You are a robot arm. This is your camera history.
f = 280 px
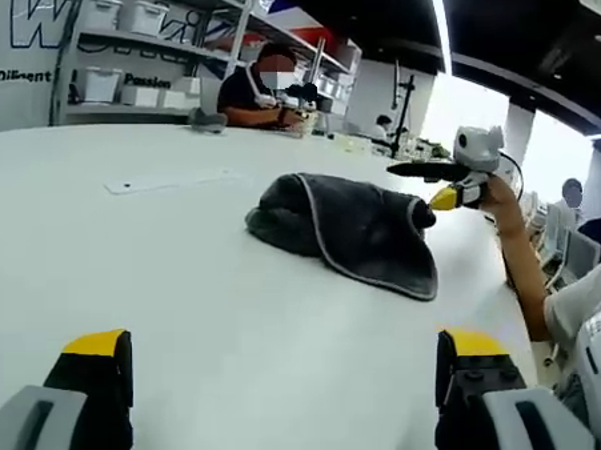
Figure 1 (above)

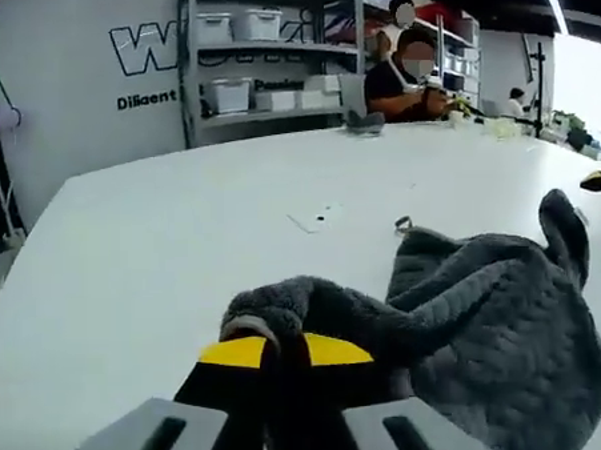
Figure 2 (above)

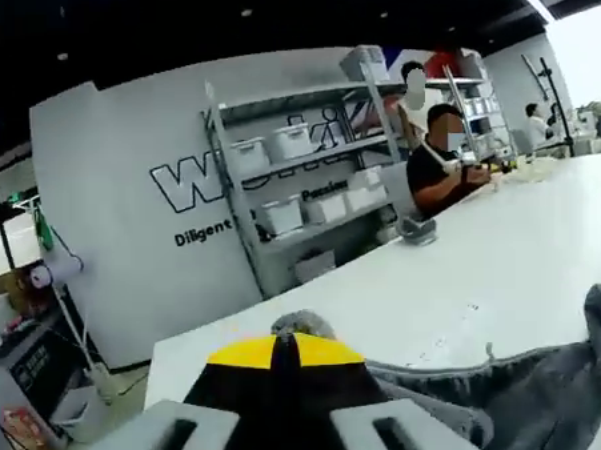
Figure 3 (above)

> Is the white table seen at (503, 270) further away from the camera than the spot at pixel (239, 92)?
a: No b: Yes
a: No
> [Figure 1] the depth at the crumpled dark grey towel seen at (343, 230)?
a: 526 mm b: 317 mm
b: 317 mm
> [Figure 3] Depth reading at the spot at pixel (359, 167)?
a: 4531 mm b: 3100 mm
b: 3100 mm
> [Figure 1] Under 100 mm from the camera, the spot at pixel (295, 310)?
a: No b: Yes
a: No
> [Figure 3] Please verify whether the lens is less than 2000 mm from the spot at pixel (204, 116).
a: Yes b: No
b: No
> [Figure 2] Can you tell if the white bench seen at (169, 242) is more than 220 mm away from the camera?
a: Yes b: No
a: Yes
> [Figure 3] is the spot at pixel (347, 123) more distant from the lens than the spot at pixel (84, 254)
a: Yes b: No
a: Yes
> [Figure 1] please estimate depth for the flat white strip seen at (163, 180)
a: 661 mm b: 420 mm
b: 420 mm
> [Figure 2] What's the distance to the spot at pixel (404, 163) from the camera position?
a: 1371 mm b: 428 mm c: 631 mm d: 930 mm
c: 631 mm
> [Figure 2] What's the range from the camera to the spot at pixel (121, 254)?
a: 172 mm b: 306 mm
b: 306 mm
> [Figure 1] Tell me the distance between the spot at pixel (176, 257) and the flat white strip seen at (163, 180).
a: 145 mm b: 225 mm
b: 225 mm
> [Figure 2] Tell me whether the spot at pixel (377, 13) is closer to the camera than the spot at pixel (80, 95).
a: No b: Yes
a: No
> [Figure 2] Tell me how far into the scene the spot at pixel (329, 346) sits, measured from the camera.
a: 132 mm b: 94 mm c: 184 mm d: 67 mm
b: 94 mm
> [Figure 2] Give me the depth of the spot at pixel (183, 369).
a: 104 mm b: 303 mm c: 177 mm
c: 177 mm
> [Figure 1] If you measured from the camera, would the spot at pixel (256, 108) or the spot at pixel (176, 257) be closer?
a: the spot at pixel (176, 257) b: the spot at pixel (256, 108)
a: the spot at pixel (176, 257)
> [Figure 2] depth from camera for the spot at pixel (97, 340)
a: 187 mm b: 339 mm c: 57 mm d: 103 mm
a: 187 mm
